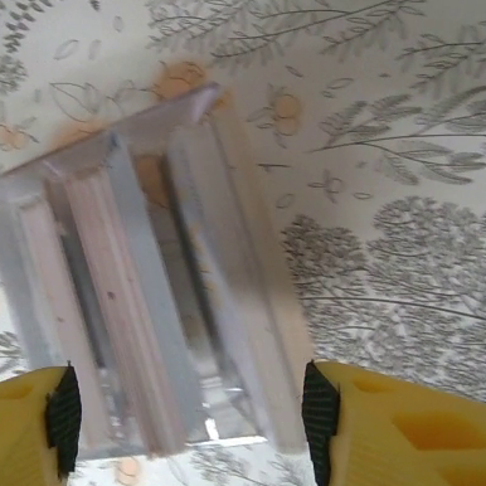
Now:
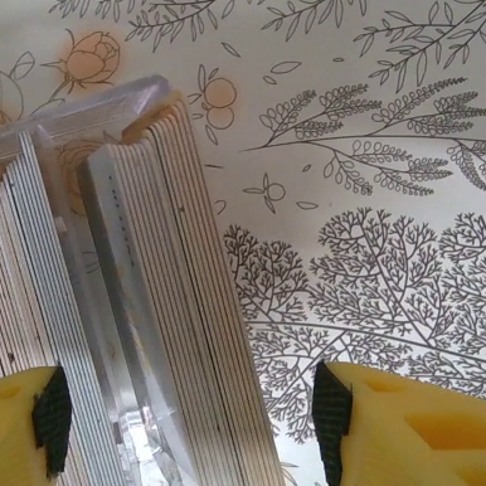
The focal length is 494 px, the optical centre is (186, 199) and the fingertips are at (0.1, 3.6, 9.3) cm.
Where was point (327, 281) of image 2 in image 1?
[383, 260]
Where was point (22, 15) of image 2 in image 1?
[125, 52]
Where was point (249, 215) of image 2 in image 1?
[314, 206]
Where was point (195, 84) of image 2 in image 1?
[266, 100]
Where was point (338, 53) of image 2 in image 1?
[383, 70]
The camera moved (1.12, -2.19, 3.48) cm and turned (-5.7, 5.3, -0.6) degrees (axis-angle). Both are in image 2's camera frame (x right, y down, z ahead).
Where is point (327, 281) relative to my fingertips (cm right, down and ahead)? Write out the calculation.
Same point in image 1: (383, 260)
Lens distortion: small
With the camera's turn undone = (383, 260) rotated by (5.7, -5.3, 0.6) degrees = (330, 211)
Disparity in y = 211 - 281 = -70 px
Pixels from centre = 211 - 199 = 12 px
Depth = (focal length · move down - pixels from centre · move ahead) / disparity = (494 · (-2.19) - 12 · 3.48) / (-70) = (-1081.86 - 41.76) / (-70) = -1123.62 / (-70) = 16.1 cm
Right of the camera = (x - centre x) · depth / focal length = (327 - 186) · 16.1 / 494 = 4.6 cm
Down from the camera = (y - centre y) · depth / focal length = (281 - 199) · 16.1 / 494 = 2.7 cm
From the fingertips = (right, down, depth) - fingertips = (4.6, 2.7, 16.1) - (0.1, 3.6, 9.3) = (4.5, -0.9, 6.8) cm
Between the fingers? no
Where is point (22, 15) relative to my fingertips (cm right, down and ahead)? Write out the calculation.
Same point in image 1: (125, 52)
Lens distortion: small
With the camera's turn undone = (125, 52) rotated by (5.7, -5.3, 0.6) degrees = (77, -7)
Disparity in x = 77 - 22 = 55 px
Pixels from centre = 77 - 186 = -109 px
Depth = (focal length · move right - pixels from centre · move ahead) / disparity = (494 · 1.12 - (-109) · 3.48) / 55 = (553.28 - (-379.32)) / 55 = 932.6 / 55 = 17.0 cm
Right of the camera = (x - centre x) · depth / focal length = (22 - 186) · 17.0 / 494 = -5.6 cm
Down from the camera = (y - centre y) · depth / focal length = (15 - 199) · 17.0 / 494 = -6.3 cm
From the fingertips = (right, down, depth) - fingertips = (-5.6, -6.3, 17.0) - (0.1, 3.6, 9.3) = (-5.7, -9.9, 7.7) cm
Between the fingers? no
